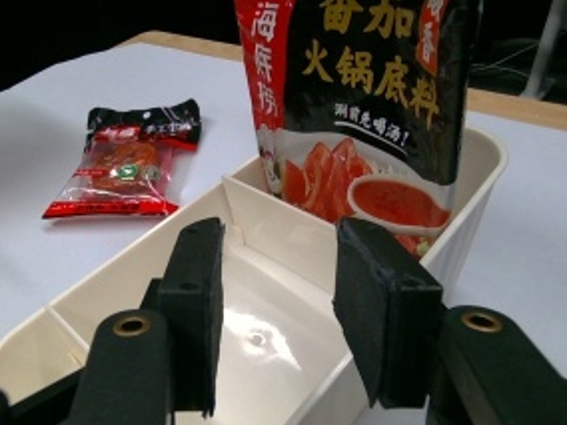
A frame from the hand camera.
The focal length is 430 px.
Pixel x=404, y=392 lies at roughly 7.8 cm from the camera.
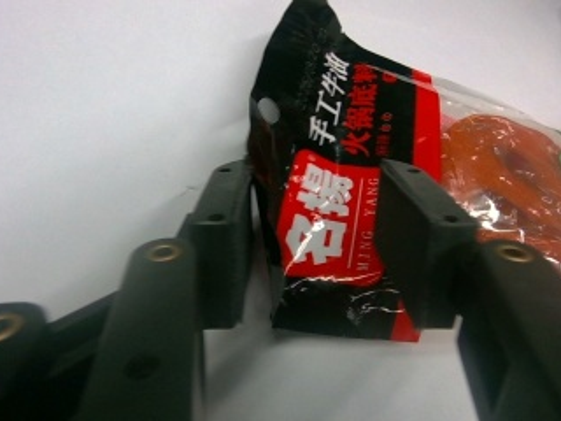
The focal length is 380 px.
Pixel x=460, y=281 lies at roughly 7.2 cm from the camera.
